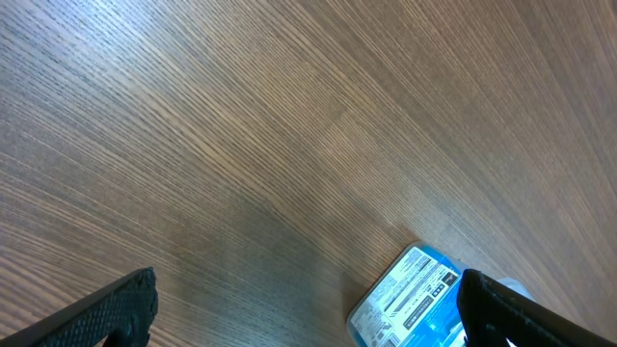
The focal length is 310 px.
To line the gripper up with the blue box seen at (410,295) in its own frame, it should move 8.7 centimetres to the right and 13.9 centimetres down.
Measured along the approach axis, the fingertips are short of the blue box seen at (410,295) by 12.4 centimetres.
